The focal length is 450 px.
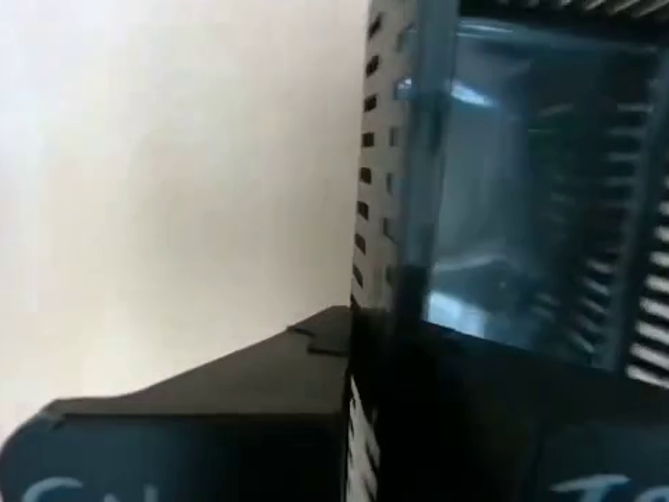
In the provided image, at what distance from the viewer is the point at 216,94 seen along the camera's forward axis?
12.0cm

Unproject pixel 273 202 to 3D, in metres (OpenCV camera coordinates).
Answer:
(-0.017, -0.013, 0.126)

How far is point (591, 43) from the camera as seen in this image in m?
0.128

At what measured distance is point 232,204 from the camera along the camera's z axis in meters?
0.126

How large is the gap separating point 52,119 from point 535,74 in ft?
0.442

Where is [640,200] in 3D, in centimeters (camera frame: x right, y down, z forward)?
(9.1, -1.5, 13.9)

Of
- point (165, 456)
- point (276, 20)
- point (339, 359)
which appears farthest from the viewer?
point (276, 20)

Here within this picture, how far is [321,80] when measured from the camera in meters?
0.120

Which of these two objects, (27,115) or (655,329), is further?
(655,329)

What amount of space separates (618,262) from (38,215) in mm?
174

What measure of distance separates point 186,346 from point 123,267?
0.030m

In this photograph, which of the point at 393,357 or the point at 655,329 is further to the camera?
the point at 655,329

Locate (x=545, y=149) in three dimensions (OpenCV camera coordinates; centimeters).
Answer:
(6.0, -2.9, 13.2)

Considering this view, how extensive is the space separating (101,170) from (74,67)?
0.092 feet

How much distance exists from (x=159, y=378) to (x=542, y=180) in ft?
0.423

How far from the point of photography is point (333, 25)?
118 millimetres

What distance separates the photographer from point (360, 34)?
0.388ft

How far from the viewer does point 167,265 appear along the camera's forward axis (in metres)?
0.129

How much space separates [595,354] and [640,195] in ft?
0.168

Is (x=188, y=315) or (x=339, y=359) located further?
(x=188, y=315)

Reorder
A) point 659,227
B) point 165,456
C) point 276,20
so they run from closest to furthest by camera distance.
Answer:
point 165,456 < point 276,20 < point 659,227

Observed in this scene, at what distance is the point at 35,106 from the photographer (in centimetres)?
12.0

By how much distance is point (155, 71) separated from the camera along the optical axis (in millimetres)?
119
